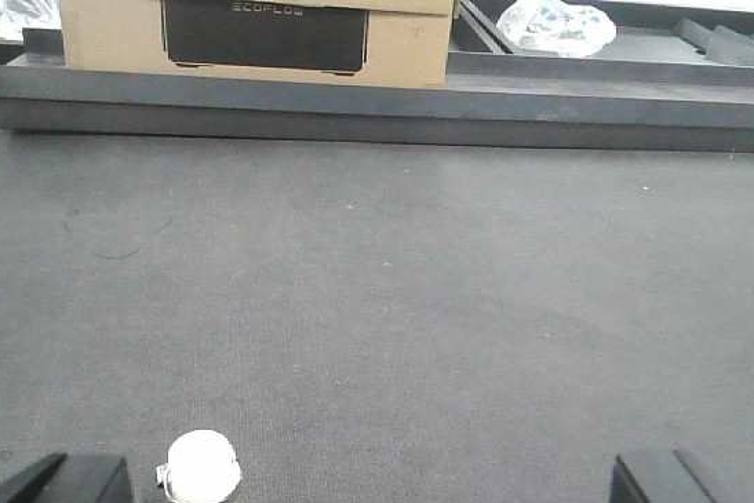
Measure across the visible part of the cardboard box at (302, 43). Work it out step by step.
Actual size ≈ 45.2 cm
Opposite edges: (65, 43), (447, 43)
Size in pixels = 447 - 65 = 382 px
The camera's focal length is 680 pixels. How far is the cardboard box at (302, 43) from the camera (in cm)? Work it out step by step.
Depth = focal length × actual size / size in pixels = 680 × 45.2 / 382 = 80.5 cm
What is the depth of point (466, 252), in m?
0.707
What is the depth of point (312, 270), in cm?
65.4
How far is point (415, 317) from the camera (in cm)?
61.2
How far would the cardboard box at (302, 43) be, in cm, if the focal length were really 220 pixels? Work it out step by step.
Depth = focal length × actual size / size in pixels = 220 × 45.2 / 382 = 26.0 cm
